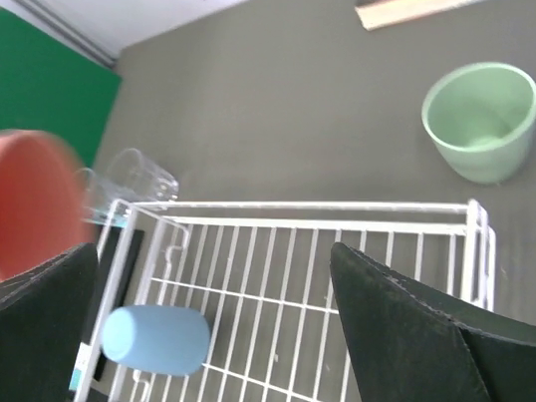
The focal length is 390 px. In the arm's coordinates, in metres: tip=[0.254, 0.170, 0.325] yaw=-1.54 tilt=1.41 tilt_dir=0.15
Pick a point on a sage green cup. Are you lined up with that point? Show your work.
Sage green cup: at (480, 110)
Going straight down, the gripper lands at: (408, 345)
Gap right in the image: about 0.120 m
Gap up in the image: about 0.195 m
Image right, in the arm's axes = (cos(yaw), sin(yaw)) = (cos(-1.54), sin(-1.54)) = (0.031, -1.000)
Image up, in the arm's axes = (-sin(yaw), cos(yaw)) = (1.000, 0.031)
Move = gap right * image right + gap up * image up = 0.120 * (0.031, -1.000) + 0.195 * (1.000, 0.031) = (0.199, -0.114) m
Target = tip + move = (0.254, 0.170) + (0.199, -0.114) = (0.453, 0.056) m
Distance to move = sqrt(0.199^2 + (-0.114)^2) = 0.229 m
Lined up (within 0.02 m)? 0.229 >= 0.02, so no
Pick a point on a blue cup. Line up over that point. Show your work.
Blue cup: at (161, 339)
Going straight down, the gripper lands at: (408, 345)
Gap right in the image: about -0.213 m
Gap up in the image: about 0.011 m
Image right, in the arm's axes = (cos(yaw), sin(yaw)) = (cos(-1.54), sin(-1.54)) = (0.031, -1.000)
Image up, in the arm's axes = (-sin(yaw), cos(yaw)) = (1.000, 0.031)
Move = gap right * image right + gap up * image up = -0.213 * (0.031, -1.000) + 0.011 * (1.000, 0.031) = (0.004, 0.213) m
Target = tip + move = (0.254, 0.170) + (0.004, 0.213) = (0.258, 0.383) m
Distance to move = sqrt(0.004^2 + 0.213^2) = 0.213 m
Already lined up (within 0.02 m)? 0.213 >= 0.02, so no
